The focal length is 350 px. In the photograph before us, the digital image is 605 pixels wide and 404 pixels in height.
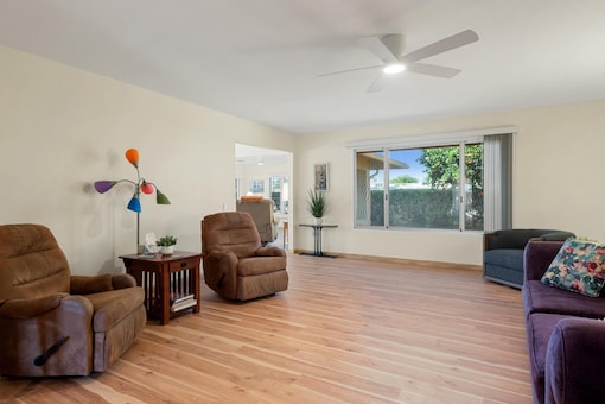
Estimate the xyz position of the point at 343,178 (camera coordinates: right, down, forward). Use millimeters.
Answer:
(793, -469, 6986)

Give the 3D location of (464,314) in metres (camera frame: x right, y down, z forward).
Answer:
(1.62, 1.13, 3.67)

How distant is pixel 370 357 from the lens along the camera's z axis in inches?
104

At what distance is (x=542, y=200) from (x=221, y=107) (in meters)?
4.93

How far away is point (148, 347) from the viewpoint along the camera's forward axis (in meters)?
2.74

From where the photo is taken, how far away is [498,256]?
482cm

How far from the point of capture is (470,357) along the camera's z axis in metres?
2.70

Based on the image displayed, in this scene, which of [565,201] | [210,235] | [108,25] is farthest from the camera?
[565,201]

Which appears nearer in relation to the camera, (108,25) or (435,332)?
(108,25)

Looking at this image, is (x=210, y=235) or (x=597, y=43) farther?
(x=210, y=235)

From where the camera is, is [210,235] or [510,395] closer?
[510,395]

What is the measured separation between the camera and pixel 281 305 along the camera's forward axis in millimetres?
3861

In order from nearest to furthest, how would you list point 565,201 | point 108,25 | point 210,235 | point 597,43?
point 108,25 < point 597,43 < point 210,235 < point 565,201

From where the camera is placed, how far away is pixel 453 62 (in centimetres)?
347

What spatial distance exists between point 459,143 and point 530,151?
3.25 feet

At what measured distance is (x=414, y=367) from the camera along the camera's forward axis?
2508mm

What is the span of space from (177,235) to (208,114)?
5.96 ft

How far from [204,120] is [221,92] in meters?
0.85

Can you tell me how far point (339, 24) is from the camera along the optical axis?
2.65 m

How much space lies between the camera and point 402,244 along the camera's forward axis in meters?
6.40

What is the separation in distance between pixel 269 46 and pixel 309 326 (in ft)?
8.31

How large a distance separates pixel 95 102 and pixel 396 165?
4.94 meters

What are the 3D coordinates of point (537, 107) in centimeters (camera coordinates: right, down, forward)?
(347, -141, 534)
